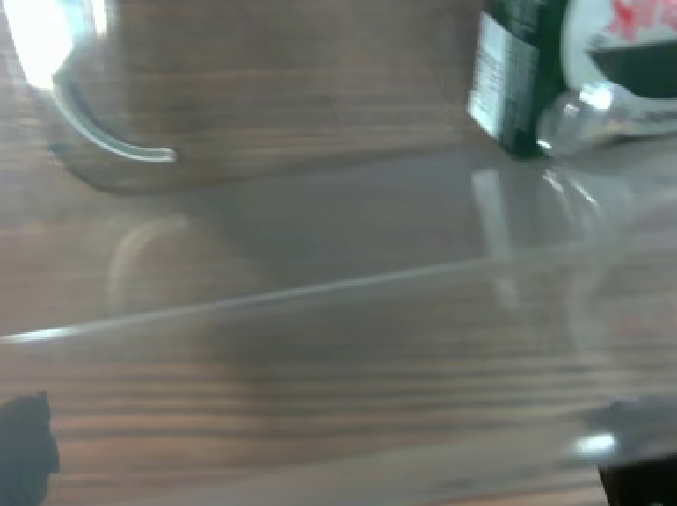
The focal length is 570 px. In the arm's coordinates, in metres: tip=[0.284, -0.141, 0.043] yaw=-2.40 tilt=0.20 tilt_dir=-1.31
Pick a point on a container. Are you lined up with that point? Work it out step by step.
Container: at (326, 343)
Spot straight below the gripper: (306, 300)
Gap right in the picture ≈ 0.006 m
Gap up in the picture ≈ -0.012 m
Picture right, in the arm's axes = (cos(yaw), sin(yaw)) = (cos(-2.40), sin(-2.40)) = (-0.737, -0.675)
Picture up, in the arm's axes = (-sin(yaw), cos(yaw)) = (0.675, -0.737)
Move = gap right × picture right + gap up × picture up = 0.006 × (-0.737, -0.675) + (-0.012) × (0.675, -0.737) = (-0.013, 0.005) m
Target = tip + move = (0.284, -0.141) + (-0.013, 0.005) = (0.271, -0.136) m
Length of the move = √((-0.013)² + 0.005²) = 0.014 m
Lined up (within 0.02 m)? 0.014 < 0.02, so yes
